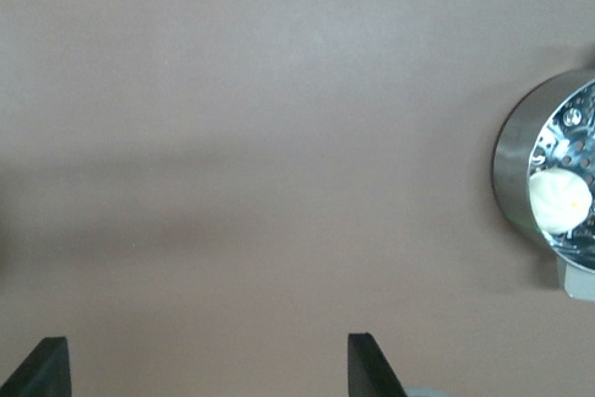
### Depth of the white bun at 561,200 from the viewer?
It's about 559 millimetres away.

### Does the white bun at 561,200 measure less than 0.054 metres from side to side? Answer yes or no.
no

